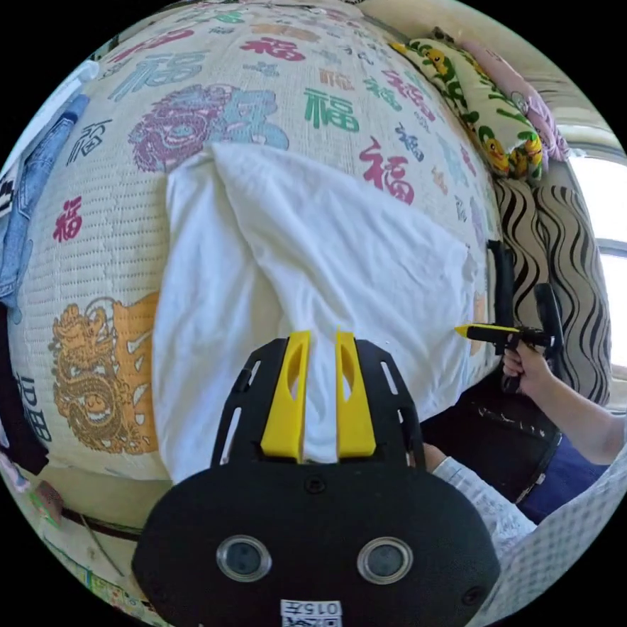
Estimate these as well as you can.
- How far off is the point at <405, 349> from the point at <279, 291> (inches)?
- 7.3 in.
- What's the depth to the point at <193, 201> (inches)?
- 5.4 in.
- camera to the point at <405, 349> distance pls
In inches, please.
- 9.8 in.
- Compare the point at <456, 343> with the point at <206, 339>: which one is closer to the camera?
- The point at <206, 339>.
